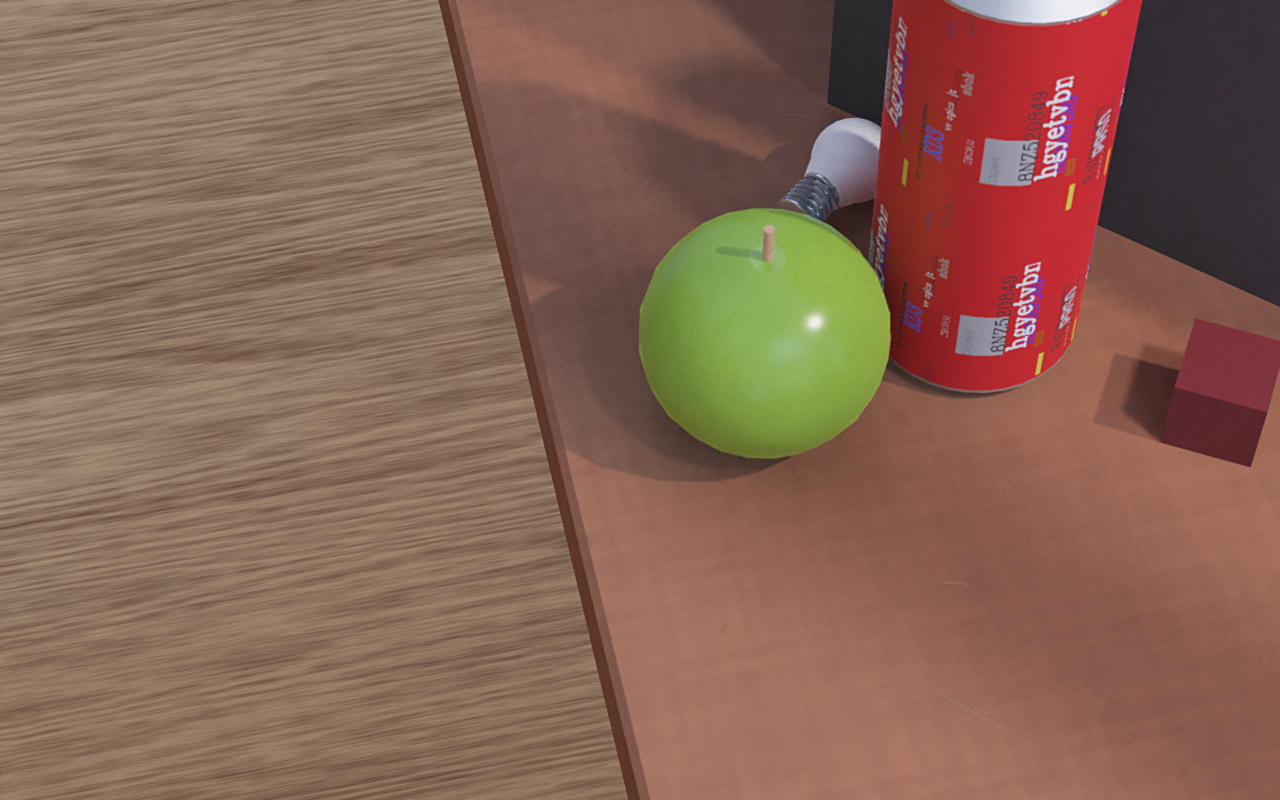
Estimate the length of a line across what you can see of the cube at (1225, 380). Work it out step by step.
Real size ≈ 3.1 cm
Edges: (1206, 454), (1239, 330)
Size in the image = √((1239 - 1206)² + (454 - 330)²) = 128 px
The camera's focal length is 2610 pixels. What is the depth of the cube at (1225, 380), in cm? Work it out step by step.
Depth = focal length × real size / size in the image = 2610 × 3.1 / 128 = 63.2 cm
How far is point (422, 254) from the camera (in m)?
1.674
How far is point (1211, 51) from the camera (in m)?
0.613
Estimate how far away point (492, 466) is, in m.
1.572
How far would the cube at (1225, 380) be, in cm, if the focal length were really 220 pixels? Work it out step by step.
Depth = focal length × real size / size in the image = 220 × 3.1 / 128 = 5.3 cm
